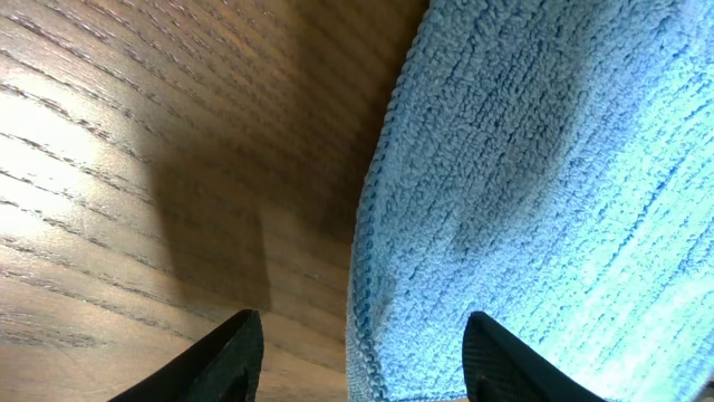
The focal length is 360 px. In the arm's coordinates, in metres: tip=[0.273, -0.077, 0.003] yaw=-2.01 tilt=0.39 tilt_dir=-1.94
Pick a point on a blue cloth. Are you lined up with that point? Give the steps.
Blue cloth: pixel (537, 212)
Where the gripper would land: (336, 293)
Gap right in the picture ≈ 0.071 m
Gap up in the picture ≈ 0.017 m
Picture right, in the arm's axes = (cos(yaw), sin(yaw)) = (cos(-2.01), sin(-2.01)) = (-0.425, -0.905)
Picture up, in the arm's axes = (-sin(yaw), cos(yaw)) = (0.905, -0.425)
Move = gap right × picture right + gap up × picture up = 0.071 × (-0.425, -0.905) + 0.017 × (0.905, -0.425) = (-0.015, -0.071) m
Target = tip + move = (0.273, -0.077) + (-0.015, -0.071) = (0.258, -0.148) m
Length of the move = √((-0.015)² + (-0.071)²) = 0.073 m
Lined up (within 0.02 m)? 0.073 ≥ 0.02, so no
